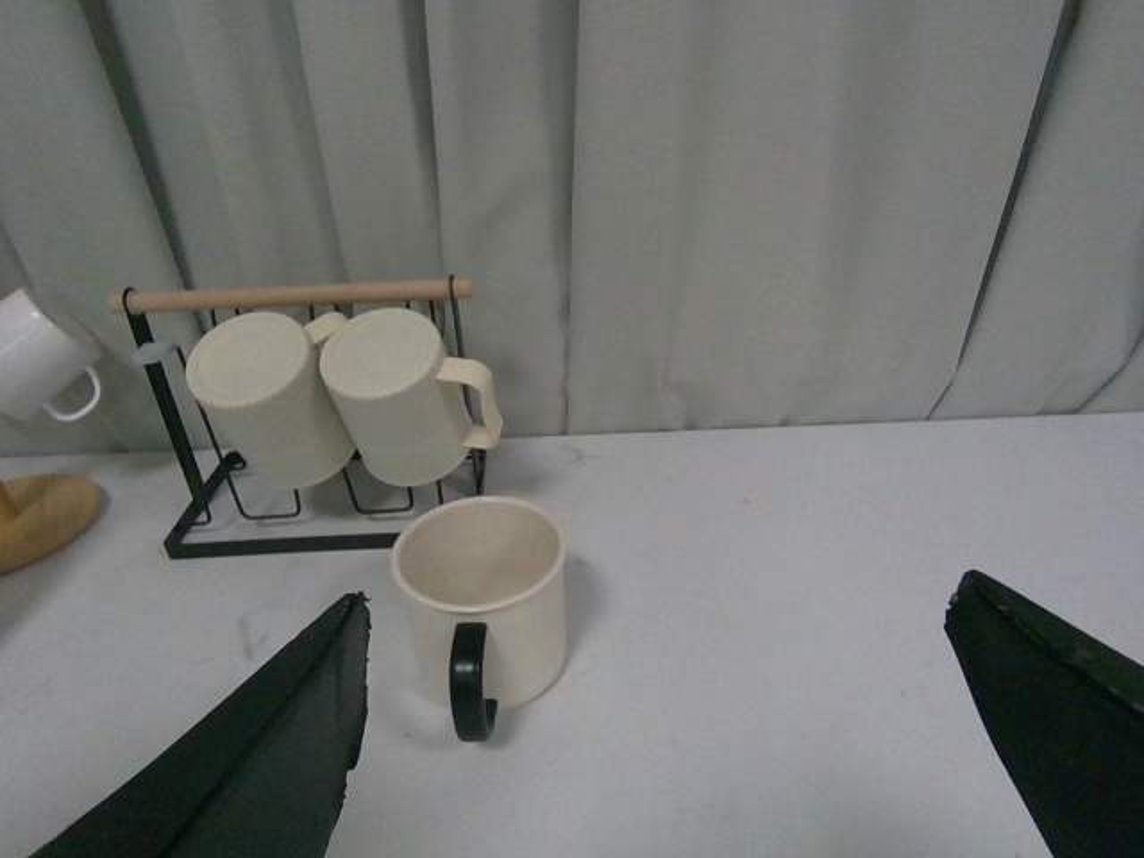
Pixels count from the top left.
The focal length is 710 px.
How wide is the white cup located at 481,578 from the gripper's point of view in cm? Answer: 8.3
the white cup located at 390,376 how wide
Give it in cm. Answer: 8.8
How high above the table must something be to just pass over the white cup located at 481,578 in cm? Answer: 8.2
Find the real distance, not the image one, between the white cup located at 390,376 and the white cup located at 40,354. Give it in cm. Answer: 26.2
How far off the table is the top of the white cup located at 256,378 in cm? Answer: 16.8
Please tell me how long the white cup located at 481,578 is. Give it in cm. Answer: 11.7
